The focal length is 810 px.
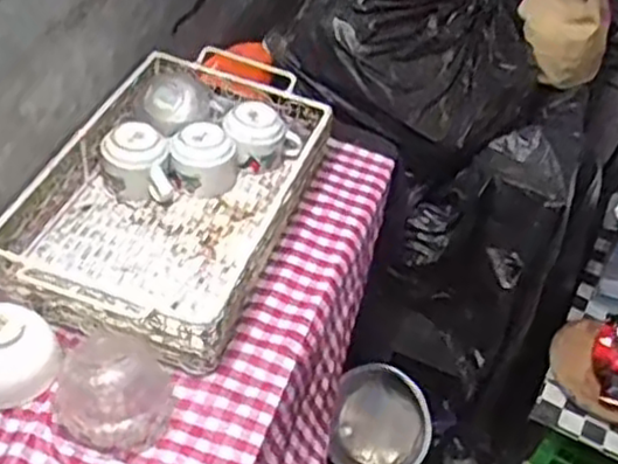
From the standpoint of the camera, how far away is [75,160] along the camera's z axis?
97.0 centimetres

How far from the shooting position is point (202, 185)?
1004 mm

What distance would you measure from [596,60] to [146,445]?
3.348 ft

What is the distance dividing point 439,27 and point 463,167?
0.207 meters

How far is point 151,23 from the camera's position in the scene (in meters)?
1.114

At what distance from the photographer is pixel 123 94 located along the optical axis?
1.041m

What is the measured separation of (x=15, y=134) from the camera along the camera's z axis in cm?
86.7

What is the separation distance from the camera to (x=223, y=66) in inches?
43.31

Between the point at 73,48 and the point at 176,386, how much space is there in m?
0.404

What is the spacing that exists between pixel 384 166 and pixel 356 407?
59.3 centimetres

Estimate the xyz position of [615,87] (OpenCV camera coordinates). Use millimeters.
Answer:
(609, -288, 1602)

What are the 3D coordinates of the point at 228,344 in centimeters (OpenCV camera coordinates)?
(-8.6, 11.9, 85.8)

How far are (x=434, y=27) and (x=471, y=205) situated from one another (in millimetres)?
264

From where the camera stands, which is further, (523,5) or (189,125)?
(523,5)

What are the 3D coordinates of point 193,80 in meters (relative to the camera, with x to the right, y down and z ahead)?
(-0.156, -0.205, 1.097)

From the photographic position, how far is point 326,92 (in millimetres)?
1166

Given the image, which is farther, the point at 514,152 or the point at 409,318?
the point at 409,318

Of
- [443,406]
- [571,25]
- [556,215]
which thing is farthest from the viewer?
[443,406]

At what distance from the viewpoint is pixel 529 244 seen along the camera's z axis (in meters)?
1.173

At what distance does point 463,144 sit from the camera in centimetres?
116.7

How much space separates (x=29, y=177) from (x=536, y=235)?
694 millimetres

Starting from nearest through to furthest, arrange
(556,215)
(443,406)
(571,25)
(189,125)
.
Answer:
(189,125) → (556,215) → (571,25) → (443,406)

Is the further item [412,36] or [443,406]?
[443,406]
